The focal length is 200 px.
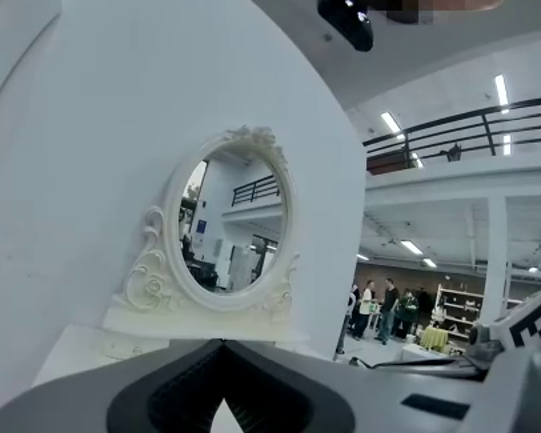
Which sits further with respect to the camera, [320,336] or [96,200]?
[320,336]

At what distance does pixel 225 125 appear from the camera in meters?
0.747

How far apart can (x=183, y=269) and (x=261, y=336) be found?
1.150ft

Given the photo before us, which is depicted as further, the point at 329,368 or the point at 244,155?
the point at 244,155

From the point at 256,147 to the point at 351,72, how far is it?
477.9cm

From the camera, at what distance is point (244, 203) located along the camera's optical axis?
78.6 cm

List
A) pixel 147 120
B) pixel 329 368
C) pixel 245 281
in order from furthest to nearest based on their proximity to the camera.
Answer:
pixel 245 281 → pixel 147 120 → pixel 329 368

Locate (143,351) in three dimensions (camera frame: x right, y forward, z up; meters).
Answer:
(-0.305, 0.366, -0.335)

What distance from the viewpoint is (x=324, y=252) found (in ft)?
3.384

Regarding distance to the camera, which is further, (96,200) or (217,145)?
(217,145)

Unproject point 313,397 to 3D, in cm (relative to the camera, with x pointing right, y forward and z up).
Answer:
(1.6, 4.7, -5.3)

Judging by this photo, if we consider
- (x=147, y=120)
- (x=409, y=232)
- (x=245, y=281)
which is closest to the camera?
(x=147, y=120)

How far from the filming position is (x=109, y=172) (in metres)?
0.492

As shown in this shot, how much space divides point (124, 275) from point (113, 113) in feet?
1.746

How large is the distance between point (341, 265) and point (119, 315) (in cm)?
109.4

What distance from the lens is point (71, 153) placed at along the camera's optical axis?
1.375 ft

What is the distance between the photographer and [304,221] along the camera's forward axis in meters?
0.947

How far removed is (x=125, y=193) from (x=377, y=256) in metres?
6.314

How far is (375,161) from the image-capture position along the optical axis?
12.244ft

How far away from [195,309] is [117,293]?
255 millimetres

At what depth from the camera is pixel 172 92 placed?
62.8 centimetres

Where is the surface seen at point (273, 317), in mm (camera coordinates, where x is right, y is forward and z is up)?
(26, 773, -414)

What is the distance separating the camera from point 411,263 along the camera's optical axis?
5259mm
